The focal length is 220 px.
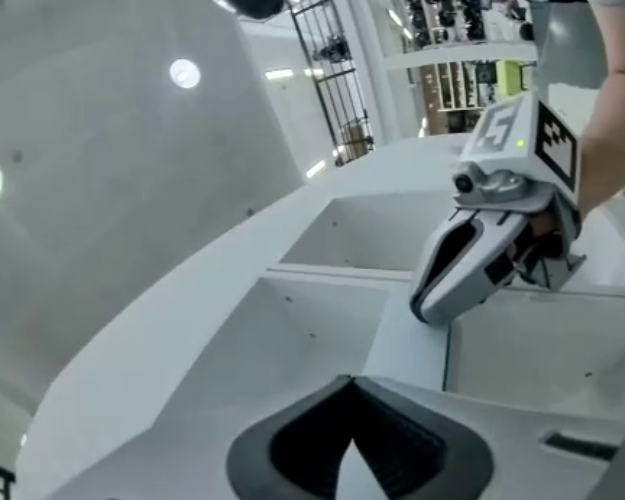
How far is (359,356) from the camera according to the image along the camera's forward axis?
0.411m

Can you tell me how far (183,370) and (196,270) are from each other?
1075 mm

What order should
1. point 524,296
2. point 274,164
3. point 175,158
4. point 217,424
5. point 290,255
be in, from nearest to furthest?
point 524,296 → point 217,424 → point 290,255 → point 175,158 → point 274,164

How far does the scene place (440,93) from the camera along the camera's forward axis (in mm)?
4705

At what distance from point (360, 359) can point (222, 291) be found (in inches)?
27.82

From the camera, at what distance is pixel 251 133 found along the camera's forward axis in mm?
4195

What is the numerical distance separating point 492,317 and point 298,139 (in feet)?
17.825

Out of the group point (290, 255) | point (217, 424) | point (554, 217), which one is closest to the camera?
point (554, 217)

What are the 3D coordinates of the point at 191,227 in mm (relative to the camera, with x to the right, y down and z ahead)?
(-2183, -426, 3848)

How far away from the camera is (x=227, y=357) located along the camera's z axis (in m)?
0.319

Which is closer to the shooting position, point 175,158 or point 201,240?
point 175,158

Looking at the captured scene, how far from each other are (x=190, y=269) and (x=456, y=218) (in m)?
1.420

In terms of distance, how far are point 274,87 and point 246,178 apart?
2.011 meters

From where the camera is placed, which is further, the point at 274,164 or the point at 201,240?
the point at 274,164

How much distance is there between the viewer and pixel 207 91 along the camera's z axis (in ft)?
11.143

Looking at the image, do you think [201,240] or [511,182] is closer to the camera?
[511,182]

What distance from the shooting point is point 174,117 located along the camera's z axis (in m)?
3.164

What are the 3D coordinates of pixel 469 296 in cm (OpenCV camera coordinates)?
(11.2, 3.3, 13.0)

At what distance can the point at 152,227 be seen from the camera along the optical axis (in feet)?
10.895

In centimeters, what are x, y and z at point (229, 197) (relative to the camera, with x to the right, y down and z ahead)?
(-163.1, -103.5, 425.7)

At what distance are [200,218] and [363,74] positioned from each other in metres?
3.655

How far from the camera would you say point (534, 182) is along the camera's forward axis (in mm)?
108

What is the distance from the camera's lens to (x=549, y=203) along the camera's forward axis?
3.71 inches
